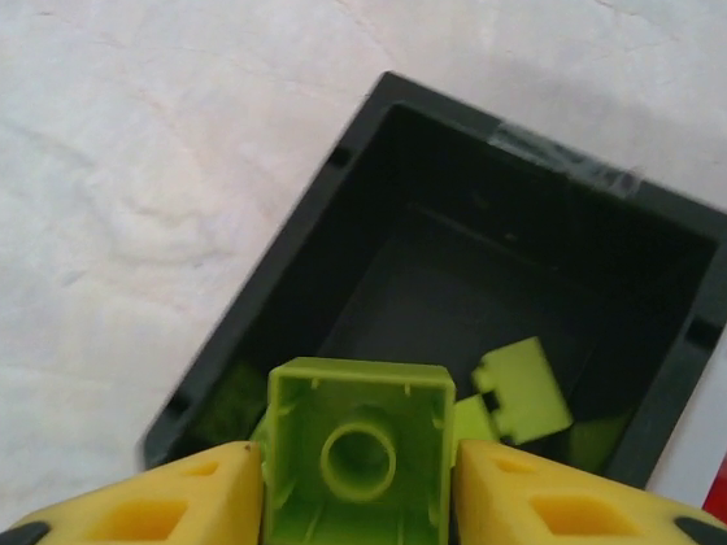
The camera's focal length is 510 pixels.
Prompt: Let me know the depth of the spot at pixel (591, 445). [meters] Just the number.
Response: 0.15

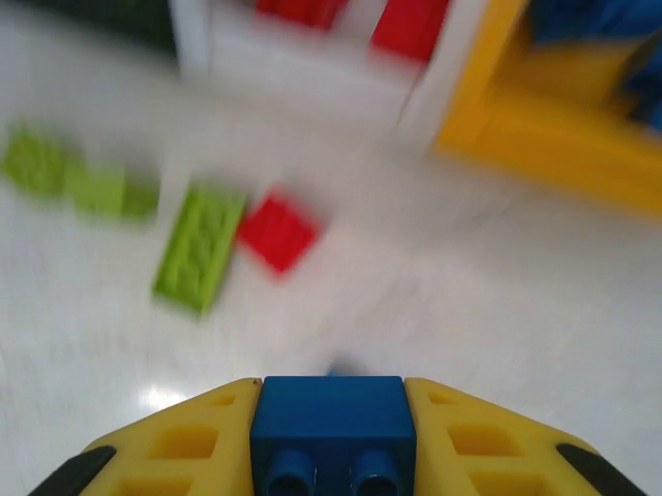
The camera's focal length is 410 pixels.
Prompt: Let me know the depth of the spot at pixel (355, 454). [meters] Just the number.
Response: 0.07

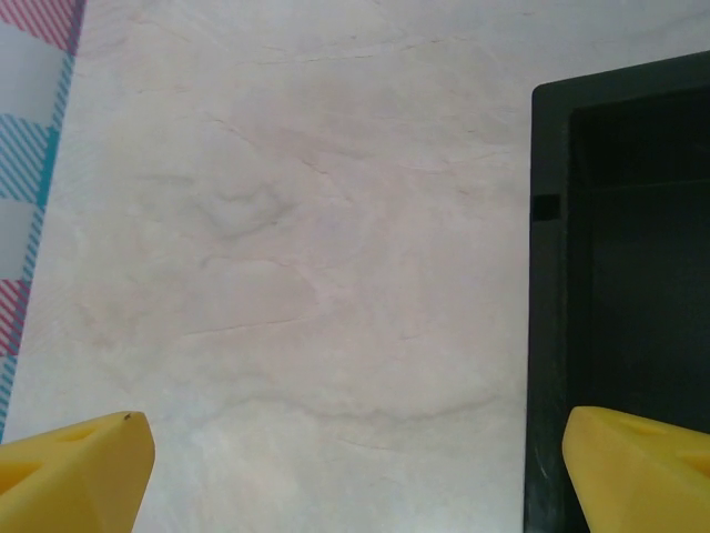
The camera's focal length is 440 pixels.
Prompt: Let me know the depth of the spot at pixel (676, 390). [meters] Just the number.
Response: 0.16

